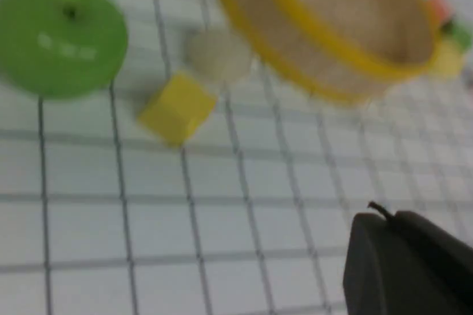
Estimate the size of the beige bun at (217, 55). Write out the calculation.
True size ~ 4.7 cm
Endpoints: (204, 28), (232, 83)
Size in the image = sqrt((232 - 204)**2 + (83 - 28)**2) = 62 px
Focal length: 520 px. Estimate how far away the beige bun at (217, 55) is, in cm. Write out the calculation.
Depth = focal length * true size / size in the image = 520 * 4.7 / 62 = 39.4 cm
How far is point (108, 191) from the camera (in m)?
0.307
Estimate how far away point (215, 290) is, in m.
0.317
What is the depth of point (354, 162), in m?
0.432
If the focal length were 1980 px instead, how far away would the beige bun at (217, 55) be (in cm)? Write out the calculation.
Depth = focal length * true size / size in the image = 1980 * 4.7 / 62 = 150.1 cm
